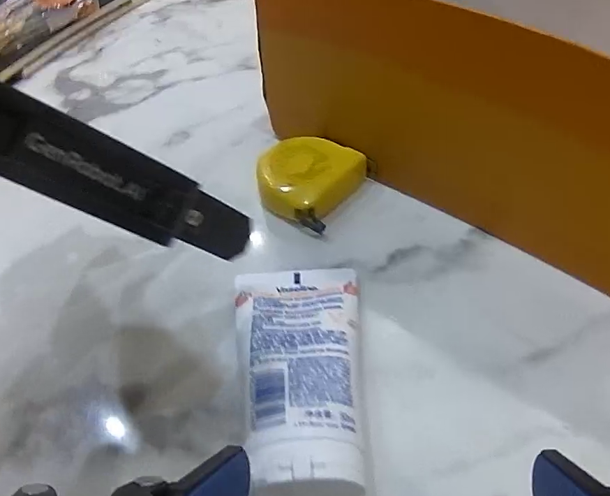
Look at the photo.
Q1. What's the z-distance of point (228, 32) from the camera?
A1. 19.8 inches

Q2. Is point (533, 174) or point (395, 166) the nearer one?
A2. point (533, 174)

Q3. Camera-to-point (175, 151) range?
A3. 14.2 inches

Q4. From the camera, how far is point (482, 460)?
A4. 7.5 inches

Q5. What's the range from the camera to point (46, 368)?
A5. 9.9 inches

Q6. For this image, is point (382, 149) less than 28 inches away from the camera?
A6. yes

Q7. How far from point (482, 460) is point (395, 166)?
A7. 6.6 inches

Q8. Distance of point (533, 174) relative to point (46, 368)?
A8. 10.4 inches

